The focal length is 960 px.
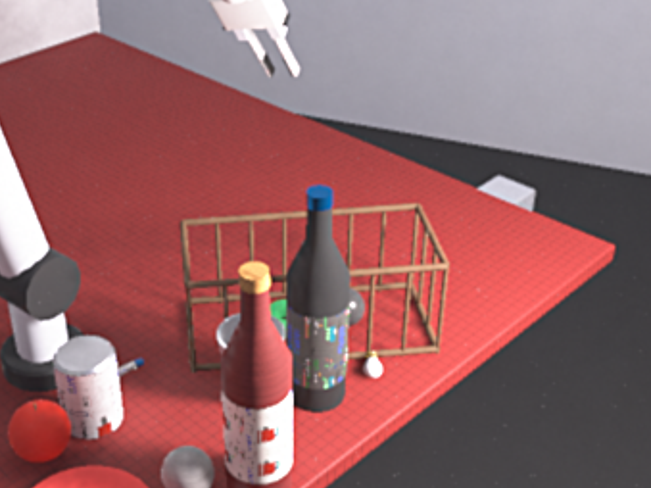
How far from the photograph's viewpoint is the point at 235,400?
100.0 cm

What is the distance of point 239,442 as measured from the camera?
3.385ft

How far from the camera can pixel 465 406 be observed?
7.484 ft

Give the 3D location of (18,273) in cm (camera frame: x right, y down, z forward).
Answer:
(-37.5, 3.7, 113.8)

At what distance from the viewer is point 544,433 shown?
2.217m

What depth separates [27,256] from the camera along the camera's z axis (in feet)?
3.704

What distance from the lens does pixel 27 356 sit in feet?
4.006

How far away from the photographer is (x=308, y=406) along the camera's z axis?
1209 mm

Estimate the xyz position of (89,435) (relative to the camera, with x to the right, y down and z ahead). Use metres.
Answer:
(-0.289, 0.234, 1.150)

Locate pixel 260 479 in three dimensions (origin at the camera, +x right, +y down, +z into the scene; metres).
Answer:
(-0.073, 0.259, 1.056)

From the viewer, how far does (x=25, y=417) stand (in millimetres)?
1093

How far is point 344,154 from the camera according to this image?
1.788 meters
